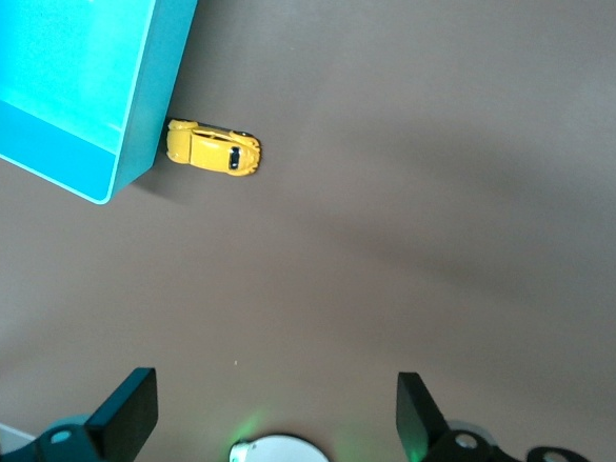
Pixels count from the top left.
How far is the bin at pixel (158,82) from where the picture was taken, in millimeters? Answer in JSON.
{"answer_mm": 404}
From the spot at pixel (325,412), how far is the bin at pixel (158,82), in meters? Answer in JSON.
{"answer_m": 0.488}
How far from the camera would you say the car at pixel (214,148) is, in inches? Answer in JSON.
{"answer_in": 17.1}
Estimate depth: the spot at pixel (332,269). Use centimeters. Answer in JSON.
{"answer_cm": 50.5}
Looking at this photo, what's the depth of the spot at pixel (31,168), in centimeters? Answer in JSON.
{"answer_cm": 39.9}
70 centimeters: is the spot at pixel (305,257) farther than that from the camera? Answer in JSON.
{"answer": false}
